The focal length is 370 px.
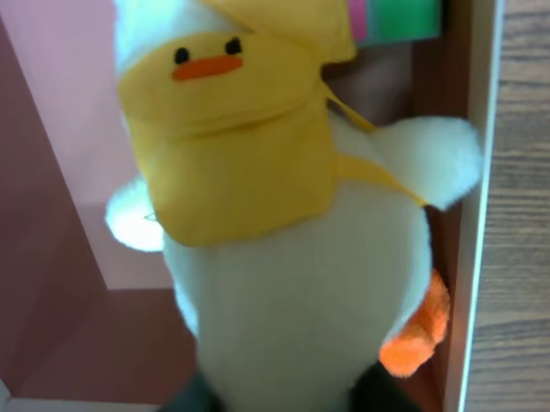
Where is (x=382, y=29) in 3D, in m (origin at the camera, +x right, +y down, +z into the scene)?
(0.031, -0.051, 0.105)

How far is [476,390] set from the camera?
22.7 cm

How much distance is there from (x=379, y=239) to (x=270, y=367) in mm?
34

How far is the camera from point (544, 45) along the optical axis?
14.5 cm

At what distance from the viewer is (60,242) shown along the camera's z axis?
20.3cm

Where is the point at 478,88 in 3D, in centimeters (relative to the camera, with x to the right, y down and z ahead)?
(4.8, -2.8, 8.5)

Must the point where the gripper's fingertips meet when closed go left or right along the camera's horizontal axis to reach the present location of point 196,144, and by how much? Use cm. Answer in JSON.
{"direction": "left", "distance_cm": 2.0}

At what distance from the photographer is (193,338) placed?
198 millimetres

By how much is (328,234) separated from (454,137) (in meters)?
0.039

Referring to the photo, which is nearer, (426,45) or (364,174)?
(364,174)

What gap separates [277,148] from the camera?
78mm

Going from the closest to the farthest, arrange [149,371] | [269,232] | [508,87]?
[269,232] < [508,87] < [149,371]

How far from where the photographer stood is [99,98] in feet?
0.609

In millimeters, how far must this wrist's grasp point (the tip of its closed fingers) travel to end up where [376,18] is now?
92

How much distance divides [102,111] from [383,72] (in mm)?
137

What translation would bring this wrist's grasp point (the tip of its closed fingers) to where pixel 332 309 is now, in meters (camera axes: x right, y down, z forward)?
(0.008, -0.014, -0.022)

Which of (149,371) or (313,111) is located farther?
(149,371)

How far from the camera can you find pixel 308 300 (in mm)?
73

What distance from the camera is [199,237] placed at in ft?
0.254

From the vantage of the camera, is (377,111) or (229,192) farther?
(377,111)

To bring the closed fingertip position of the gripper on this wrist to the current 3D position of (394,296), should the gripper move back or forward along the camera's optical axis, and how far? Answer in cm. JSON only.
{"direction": "back", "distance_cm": 1.8}

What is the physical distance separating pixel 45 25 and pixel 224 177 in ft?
0.521

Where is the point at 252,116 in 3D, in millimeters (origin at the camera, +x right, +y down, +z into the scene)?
(-5, -19, 77)

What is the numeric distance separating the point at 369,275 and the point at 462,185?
0.034 m

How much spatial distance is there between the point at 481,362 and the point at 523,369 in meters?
0.024

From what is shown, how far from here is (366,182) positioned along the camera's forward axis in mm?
82

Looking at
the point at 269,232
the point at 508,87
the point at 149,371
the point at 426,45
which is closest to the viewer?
the point at 269,232
